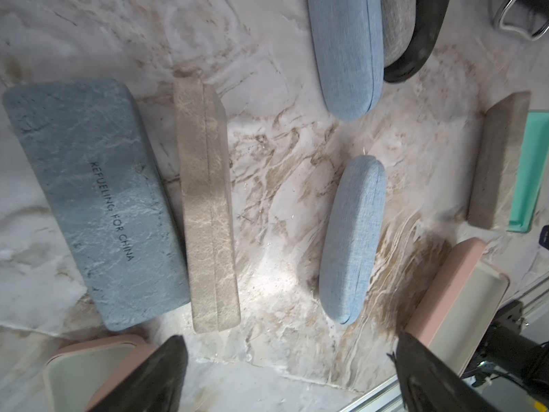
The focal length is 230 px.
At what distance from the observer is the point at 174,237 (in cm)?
18.1

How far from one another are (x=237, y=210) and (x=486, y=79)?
379 mm

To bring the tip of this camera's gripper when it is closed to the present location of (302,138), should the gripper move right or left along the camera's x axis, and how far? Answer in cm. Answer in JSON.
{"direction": "right", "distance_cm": 2.2}

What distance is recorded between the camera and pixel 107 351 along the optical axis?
200 millimetres

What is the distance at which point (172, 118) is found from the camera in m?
0.200

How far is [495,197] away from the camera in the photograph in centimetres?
26.9

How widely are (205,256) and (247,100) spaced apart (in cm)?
13.7

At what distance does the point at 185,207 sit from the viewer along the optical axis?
0.149m

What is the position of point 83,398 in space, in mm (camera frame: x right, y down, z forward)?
(-162, 153, 203)

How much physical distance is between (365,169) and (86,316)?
26.2 cm

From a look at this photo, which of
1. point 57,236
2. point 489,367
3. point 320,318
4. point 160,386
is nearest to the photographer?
point 160,386

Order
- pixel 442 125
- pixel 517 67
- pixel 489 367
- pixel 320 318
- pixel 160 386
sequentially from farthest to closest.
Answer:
pixel 489 367
pixel 517 67
pixel 442 125
pixel 320 318
pixel 160 386

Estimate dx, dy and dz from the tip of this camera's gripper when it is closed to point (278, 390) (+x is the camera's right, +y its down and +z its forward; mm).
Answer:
(-2, 149, 170)

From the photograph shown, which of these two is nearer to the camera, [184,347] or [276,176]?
[184,347]

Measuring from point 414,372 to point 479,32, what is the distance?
409mm

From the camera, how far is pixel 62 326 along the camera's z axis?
0.194 metres

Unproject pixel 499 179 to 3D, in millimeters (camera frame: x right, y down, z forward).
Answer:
(277, -30, 265)

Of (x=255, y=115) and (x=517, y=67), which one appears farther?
(x=517, y=67)

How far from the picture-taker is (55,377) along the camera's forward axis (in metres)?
0.192

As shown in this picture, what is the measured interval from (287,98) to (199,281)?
172 millimetres

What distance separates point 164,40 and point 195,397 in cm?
30.6

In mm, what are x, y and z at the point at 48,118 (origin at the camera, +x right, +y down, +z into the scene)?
(-136, -49, 151)

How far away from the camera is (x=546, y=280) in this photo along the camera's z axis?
433 millimetres

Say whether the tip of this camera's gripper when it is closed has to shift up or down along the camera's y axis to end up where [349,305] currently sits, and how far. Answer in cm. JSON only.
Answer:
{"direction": "down", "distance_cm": 3.3}

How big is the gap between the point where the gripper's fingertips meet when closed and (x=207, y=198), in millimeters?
96

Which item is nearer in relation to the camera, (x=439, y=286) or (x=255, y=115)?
(x=255, y=115)

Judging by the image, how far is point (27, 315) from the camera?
18.6cm
